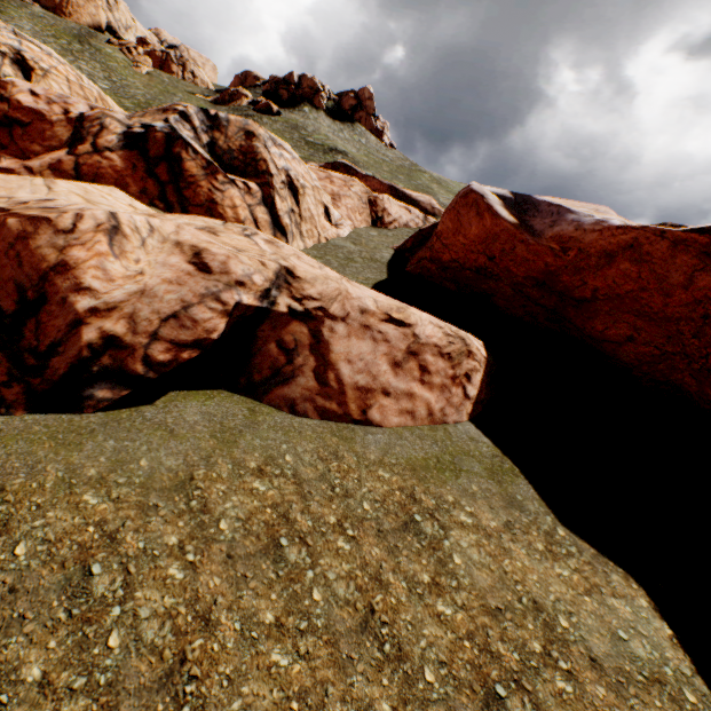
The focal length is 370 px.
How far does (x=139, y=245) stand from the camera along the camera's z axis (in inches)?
366

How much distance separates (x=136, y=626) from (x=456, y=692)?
497 centimetres

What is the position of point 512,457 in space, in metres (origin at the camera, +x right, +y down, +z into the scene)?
(4.53, 2.93, 10.51)

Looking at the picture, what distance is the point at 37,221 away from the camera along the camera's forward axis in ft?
27.0

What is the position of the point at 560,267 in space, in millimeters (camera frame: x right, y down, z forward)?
(8892, -3836, 15847)

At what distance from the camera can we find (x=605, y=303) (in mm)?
15494

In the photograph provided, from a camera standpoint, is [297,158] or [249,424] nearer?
[249,424]

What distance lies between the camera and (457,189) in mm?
58090

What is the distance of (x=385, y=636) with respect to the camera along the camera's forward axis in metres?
6.12

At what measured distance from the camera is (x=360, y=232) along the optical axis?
27846mm

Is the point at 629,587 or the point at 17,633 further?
the point at 629,587

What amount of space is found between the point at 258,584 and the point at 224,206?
56.5ft

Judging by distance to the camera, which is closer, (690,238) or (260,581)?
(260,581)

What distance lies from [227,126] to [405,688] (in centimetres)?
2428

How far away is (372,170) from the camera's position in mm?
49755

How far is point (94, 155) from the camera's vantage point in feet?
53.8

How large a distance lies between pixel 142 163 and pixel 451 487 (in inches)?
750

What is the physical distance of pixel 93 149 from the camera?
16.5m

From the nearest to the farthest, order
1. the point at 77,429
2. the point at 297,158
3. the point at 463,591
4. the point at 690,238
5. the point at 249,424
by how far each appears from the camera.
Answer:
1. the point at 463,591
2. the point at 77,429
3. the point at 249,424
4. the point at 690,238
5. the point at 297,158

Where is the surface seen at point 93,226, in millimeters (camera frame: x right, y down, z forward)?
(-6114, -3024, 8618)

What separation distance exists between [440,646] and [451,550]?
1.84 meters

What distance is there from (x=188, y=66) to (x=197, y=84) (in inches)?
103

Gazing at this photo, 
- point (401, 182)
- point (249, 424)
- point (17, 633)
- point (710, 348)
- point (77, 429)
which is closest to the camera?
point (17, 633)
